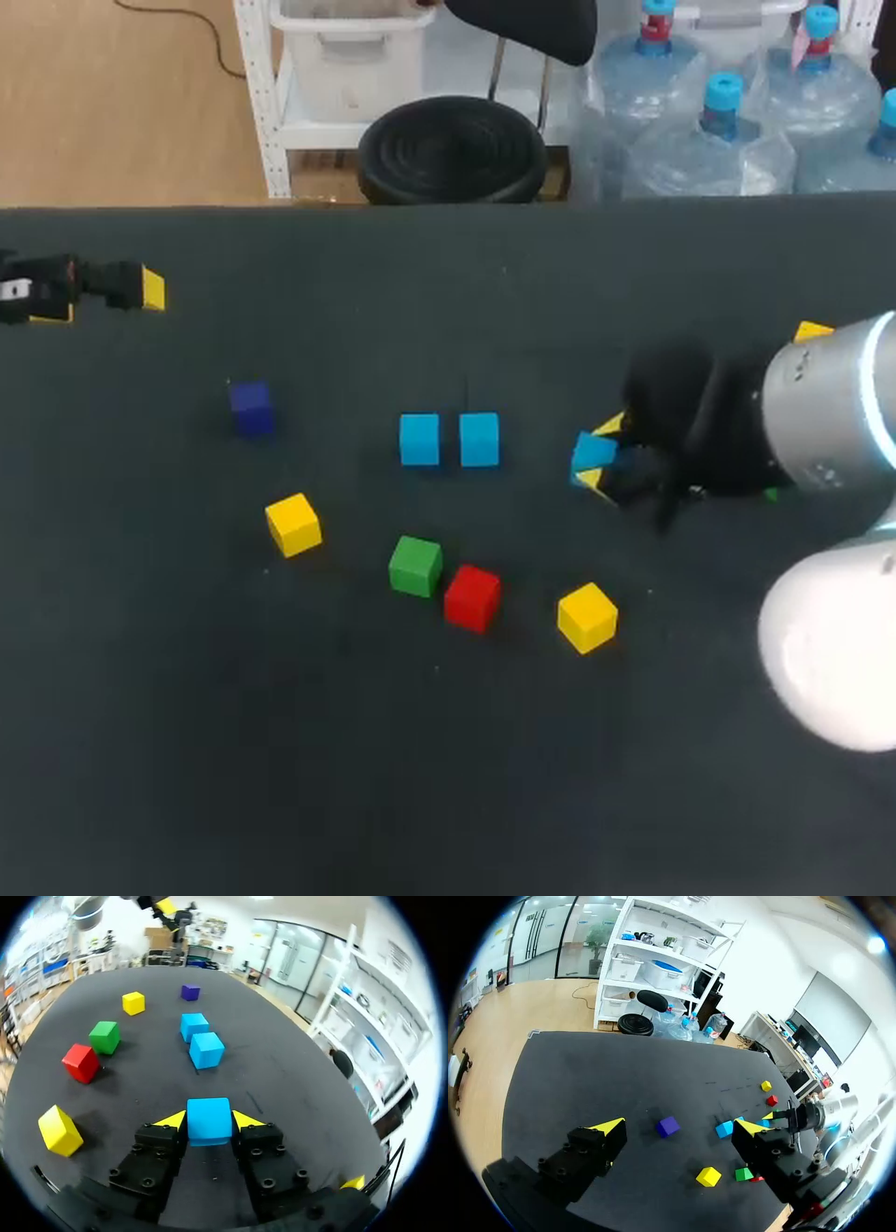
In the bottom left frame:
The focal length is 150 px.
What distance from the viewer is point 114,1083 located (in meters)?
0.131

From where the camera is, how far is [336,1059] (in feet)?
2.802

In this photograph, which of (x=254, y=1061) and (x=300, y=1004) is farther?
(x=300, y=1004)

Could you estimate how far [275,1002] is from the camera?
120.16 inches

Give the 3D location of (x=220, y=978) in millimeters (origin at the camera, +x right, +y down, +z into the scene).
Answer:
(27, -305, 510)

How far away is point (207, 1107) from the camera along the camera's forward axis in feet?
0.318

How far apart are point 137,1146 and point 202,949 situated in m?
4.439

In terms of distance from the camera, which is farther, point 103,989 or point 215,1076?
point 103,989

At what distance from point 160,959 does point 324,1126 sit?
11.935ft

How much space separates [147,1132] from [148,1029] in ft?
0.570

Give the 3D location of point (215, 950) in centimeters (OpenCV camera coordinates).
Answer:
(4.5, -311.9, 346.6)

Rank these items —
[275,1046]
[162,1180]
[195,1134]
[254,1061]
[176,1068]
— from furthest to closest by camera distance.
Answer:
1. [275,1046]
2. [254,1061]
3. [176,1068]
4. [195,1134]
5. [162,1180]

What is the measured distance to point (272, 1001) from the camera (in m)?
3.109

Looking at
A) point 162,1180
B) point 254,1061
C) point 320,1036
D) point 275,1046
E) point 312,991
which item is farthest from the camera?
point 312,991

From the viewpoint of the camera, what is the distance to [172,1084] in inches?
5.99

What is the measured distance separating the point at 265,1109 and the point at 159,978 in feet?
1.419

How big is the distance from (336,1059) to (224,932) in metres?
4.478

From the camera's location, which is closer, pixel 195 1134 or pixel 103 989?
pixel 195 1134

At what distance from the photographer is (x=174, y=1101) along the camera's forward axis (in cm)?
13.9

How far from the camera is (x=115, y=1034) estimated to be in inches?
6.20

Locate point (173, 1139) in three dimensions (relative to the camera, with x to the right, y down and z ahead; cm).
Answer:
(-2.0, 4.2, 6.5)

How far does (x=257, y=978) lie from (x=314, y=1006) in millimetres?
1902

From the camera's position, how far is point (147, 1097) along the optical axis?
13.3 centimetres
